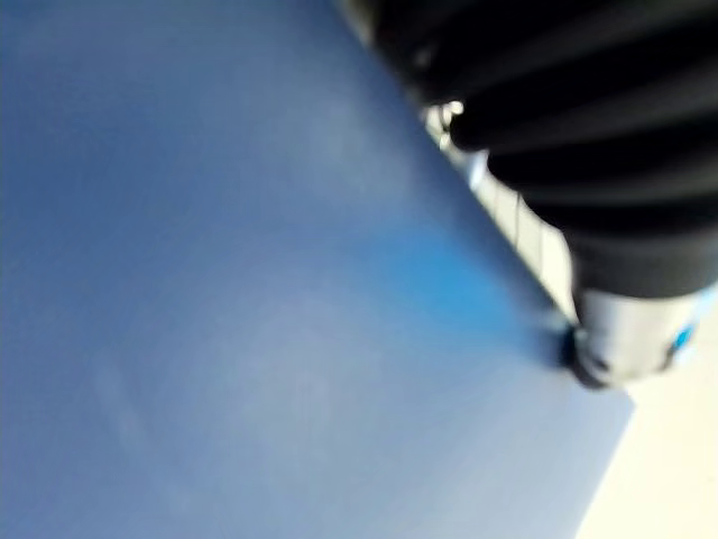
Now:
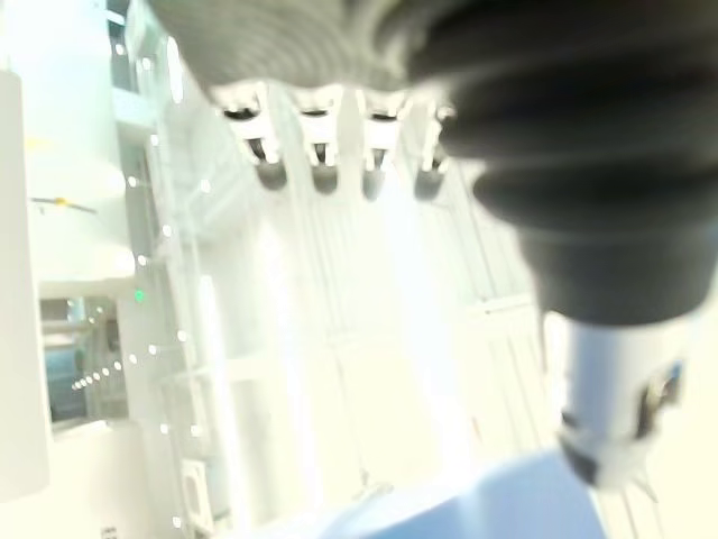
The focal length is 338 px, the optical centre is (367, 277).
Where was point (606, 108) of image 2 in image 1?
on the gripper
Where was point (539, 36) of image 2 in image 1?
on the gripper
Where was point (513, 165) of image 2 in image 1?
on the gripper
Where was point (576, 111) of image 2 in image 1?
on the gripper
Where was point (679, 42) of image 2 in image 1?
on the gripper
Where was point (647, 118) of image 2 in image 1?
on the gripper
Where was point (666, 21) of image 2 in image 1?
on the gripper
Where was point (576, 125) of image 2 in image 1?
on the gripper
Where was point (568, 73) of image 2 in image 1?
on the gripper
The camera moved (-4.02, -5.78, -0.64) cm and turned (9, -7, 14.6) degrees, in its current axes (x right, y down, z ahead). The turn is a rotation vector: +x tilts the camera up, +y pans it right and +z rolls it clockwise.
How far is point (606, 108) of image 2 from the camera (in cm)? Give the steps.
In image 1: it moves with the camera, so can't triangulate
Estimated depth ≈ 5.1 cm
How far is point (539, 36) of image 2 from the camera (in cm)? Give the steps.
In image 1: it moves with the camera, so can't triangulate
Estimated depth ≈ 5.0 cm
